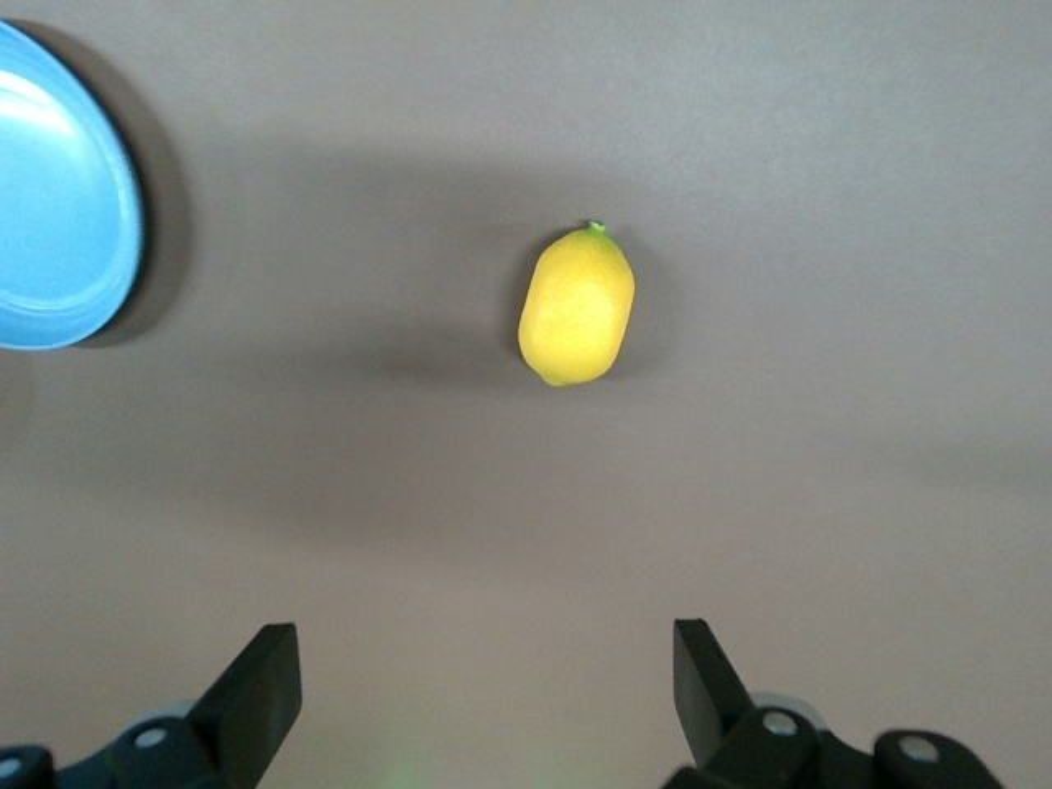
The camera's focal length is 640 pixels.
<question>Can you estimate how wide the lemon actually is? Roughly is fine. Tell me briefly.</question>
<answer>Close to 0.06 m.</answer>
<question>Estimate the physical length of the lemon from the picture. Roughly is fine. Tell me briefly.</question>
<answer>0.09 m.</answer>
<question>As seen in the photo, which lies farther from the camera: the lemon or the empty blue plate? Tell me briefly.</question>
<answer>The empty blue plate lies farther out.</answer>
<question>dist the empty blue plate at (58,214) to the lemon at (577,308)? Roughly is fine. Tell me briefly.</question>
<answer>Looks like 0.34 m.</answer>
